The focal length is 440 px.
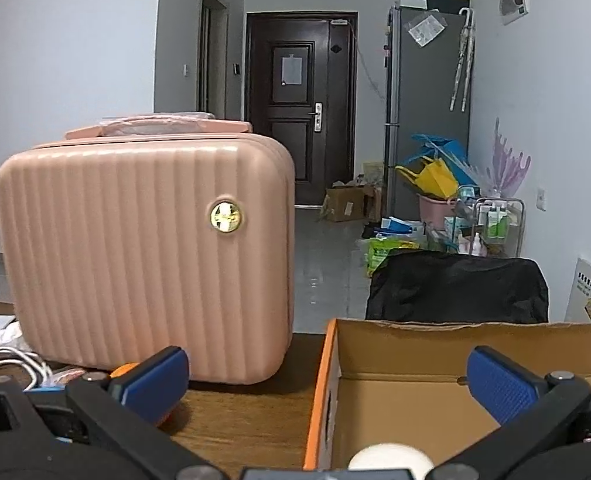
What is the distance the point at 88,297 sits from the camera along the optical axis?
38.4 centimetres

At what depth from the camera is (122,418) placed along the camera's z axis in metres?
0.077

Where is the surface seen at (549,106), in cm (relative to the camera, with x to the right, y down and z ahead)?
(102.7, -55.3, 151.4)

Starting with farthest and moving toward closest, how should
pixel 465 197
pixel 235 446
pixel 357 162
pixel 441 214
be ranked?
1. pixel 357 162
2. pixel 441 214
3. pixel 465 197
4. pixel 235 446

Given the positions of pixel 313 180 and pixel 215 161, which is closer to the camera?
pixel 215 161

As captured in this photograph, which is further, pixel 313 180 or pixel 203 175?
pixel 313 180

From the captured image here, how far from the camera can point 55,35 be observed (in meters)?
2.331

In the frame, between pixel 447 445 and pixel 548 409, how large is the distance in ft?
0.977

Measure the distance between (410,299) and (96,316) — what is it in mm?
931

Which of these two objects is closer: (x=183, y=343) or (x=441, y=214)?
(x=183, y=343)

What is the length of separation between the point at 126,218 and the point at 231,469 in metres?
0.224

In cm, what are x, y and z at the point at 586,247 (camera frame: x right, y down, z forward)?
(97.9, 2.4, 124.7)

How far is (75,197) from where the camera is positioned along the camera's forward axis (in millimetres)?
357

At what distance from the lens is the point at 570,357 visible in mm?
388

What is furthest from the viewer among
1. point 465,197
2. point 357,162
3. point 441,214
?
point 357,162

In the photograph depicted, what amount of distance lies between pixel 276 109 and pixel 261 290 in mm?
4373

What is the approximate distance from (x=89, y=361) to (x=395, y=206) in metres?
2.709

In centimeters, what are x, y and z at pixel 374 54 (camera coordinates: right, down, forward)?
(79.5, -192.8, 421.7)

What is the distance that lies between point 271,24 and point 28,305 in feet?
14.819

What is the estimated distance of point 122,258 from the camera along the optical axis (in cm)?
37.0

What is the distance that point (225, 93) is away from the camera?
388.9 cm

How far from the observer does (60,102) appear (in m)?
2.454

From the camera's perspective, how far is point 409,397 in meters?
0.395
